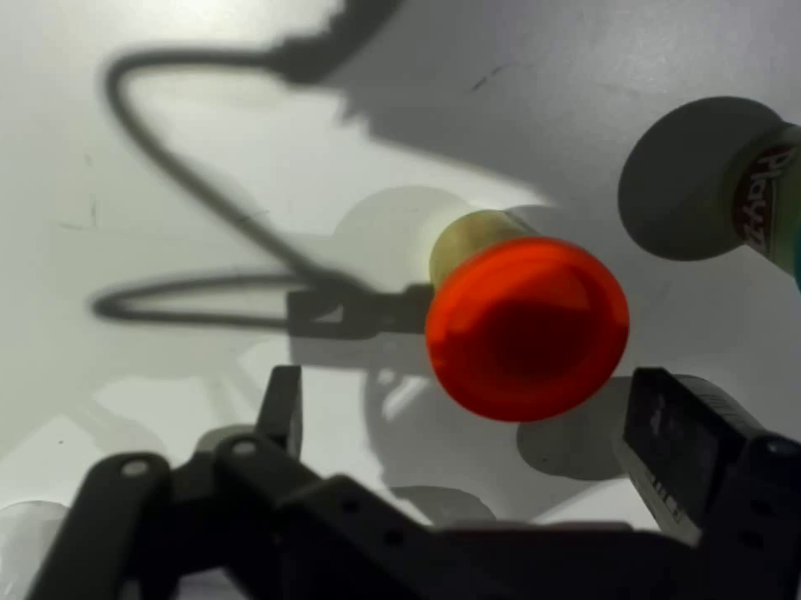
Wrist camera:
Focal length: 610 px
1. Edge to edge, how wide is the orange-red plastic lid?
4.8 cm
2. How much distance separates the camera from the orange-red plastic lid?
15.0 cm
